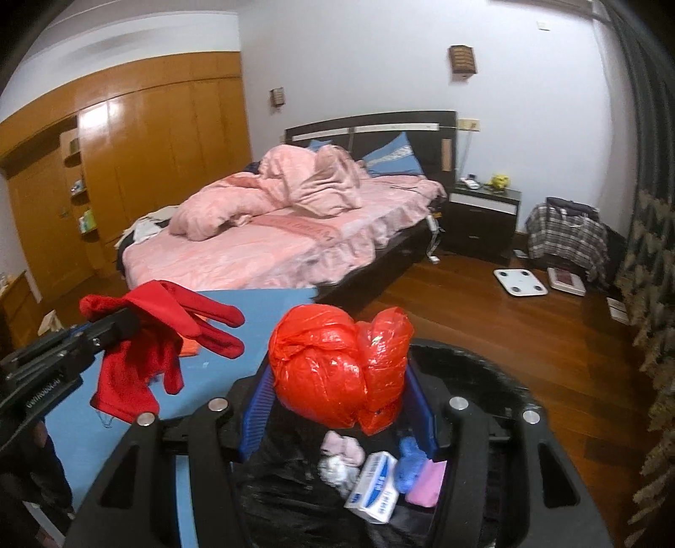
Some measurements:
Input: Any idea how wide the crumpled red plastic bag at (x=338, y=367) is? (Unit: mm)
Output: 55
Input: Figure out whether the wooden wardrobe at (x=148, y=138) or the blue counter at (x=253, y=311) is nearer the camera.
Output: blue counter
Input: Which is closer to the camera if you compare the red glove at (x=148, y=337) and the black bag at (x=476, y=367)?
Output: red glove
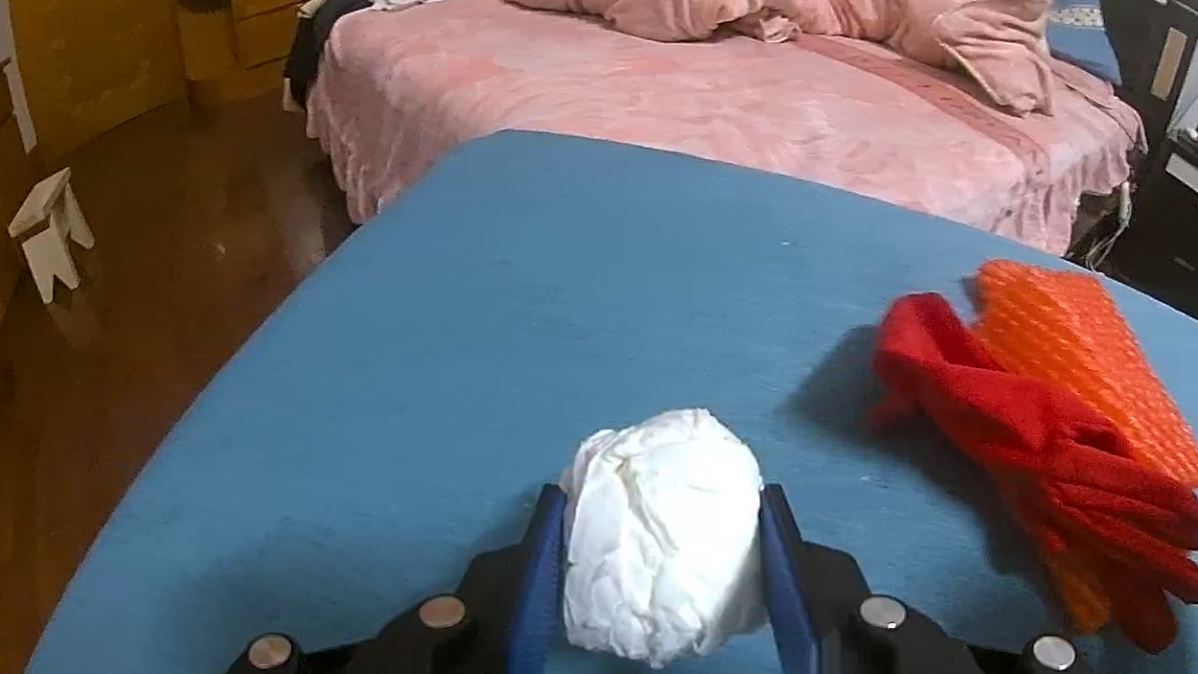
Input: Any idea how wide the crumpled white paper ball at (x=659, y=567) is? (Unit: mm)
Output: 36
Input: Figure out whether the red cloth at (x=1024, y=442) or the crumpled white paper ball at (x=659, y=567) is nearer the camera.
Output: crumpled white paper ball
